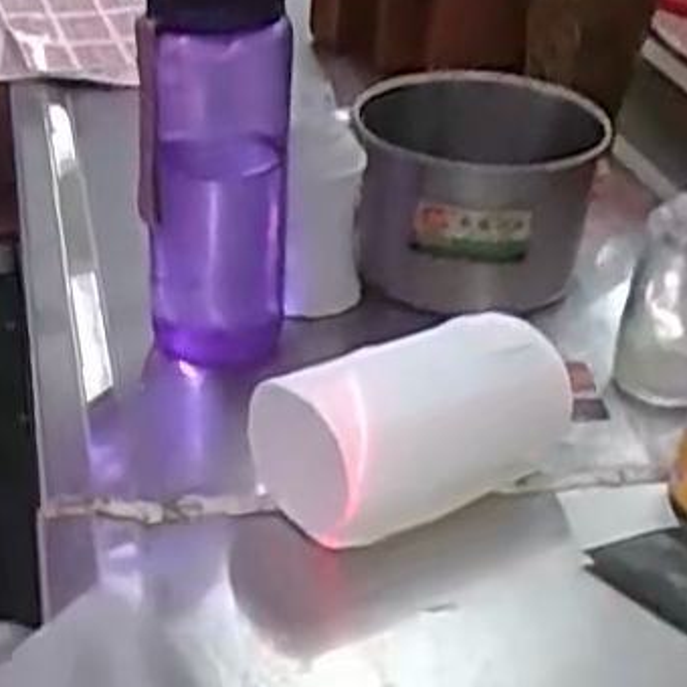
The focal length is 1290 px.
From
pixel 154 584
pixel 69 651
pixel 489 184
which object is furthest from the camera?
pixel 489 184

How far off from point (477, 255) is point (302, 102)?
0.421 feet

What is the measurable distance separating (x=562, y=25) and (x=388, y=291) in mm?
291

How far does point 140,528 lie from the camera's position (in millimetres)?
559

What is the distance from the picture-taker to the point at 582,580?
0.572m

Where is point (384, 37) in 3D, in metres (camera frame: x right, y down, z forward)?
(0.033, -0.257, 1.145)

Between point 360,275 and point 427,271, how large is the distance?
4.4 centimetres

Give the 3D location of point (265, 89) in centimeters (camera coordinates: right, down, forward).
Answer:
(-3.9, -12.3, 65.0)

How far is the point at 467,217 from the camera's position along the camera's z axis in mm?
700

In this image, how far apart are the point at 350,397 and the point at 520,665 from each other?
14.2 cm

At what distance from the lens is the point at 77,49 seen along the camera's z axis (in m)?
1.057

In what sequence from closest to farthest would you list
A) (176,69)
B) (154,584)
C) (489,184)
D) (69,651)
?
1. (69,651)
2. (154,584)
3. (176,69)
4. (489,184)

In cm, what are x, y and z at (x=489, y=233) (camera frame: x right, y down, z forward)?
(7.7, -5.7, 71.2)

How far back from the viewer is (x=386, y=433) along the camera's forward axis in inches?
23.10

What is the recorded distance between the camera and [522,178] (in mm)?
691

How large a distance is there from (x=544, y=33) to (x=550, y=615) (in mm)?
516

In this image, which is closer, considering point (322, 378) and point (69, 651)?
point (69, 651)

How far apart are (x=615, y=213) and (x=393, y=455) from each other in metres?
0.375

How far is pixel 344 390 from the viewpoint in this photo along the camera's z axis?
0.577 meters

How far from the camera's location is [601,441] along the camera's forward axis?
2.194 ft

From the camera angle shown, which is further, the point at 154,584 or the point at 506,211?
the point at 506,211

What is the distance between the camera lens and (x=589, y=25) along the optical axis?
92.7 centimetres

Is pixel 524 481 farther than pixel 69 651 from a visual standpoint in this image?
Yes
